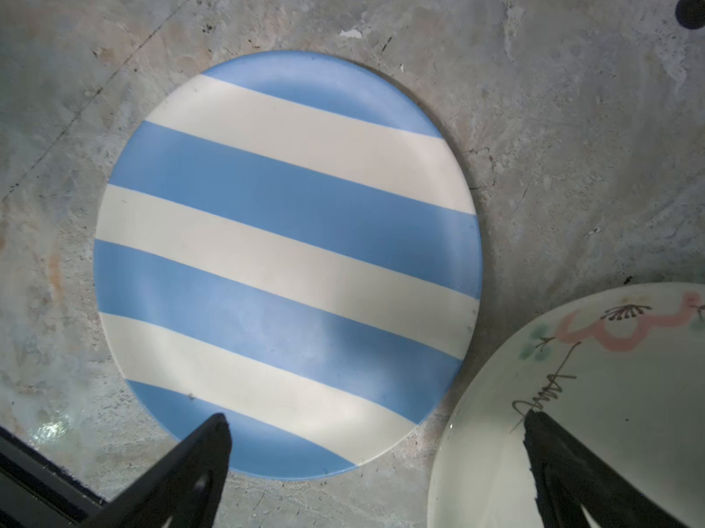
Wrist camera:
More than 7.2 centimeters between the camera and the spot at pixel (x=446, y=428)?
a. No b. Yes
b.
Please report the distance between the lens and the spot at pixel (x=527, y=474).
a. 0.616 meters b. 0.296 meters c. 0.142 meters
c.
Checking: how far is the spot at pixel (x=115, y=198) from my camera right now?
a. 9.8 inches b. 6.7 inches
b.
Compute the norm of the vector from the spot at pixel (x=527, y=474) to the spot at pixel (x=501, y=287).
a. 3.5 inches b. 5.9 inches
a.
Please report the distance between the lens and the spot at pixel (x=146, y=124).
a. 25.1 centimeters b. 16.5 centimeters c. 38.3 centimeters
b.
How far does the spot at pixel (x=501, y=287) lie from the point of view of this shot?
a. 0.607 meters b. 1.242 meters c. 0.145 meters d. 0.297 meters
c.
